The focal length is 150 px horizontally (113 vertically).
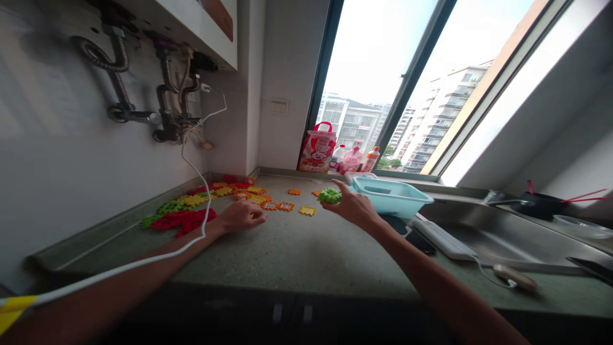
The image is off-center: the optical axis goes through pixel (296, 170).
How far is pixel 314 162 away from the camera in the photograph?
31.03 inches

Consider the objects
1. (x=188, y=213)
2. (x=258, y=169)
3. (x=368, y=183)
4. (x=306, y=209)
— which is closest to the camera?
(x=188, y=213)

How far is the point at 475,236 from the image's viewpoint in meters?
0.763

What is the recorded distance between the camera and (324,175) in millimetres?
831

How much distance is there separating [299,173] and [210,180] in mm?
438

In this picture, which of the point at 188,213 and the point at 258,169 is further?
the point at 258,169

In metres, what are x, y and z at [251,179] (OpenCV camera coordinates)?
(-0.199, 0.054, 0.656)

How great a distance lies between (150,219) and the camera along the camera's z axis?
1.302 ft

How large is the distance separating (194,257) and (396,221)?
0.669 metres

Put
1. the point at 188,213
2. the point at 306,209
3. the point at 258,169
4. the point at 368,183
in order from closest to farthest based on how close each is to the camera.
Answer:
the point at 188,213
the point at 306,209
the point at 368,183
the point at 258,169

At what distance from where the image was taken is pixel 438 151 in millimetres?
1013

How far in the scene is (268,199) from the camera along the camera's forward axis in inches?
21.76

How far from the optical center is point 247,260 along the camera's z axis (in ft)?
1.027

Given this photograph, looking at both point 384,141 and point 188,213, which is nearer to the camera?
point 188,213

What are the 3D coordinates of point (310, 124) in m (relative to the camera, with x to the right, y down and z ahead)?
(0.074, -0.330, 0.805)

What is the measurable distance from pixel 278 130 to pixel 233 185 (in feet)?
1.283

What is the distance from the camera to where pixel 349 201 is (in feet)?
1.128

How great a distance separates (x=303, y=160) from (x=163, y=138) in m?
0.560

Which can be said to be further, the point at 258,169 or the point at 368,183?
the point at 258,169

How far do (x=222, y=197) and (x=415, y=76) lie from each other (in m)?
1.085

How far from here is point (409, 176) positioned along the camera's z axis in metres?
1.045

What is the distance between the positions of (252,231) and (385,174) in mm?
987

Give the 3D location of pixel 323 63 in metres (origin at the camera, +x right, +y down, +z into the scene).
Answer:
(0.124, -0.646, 0.676)
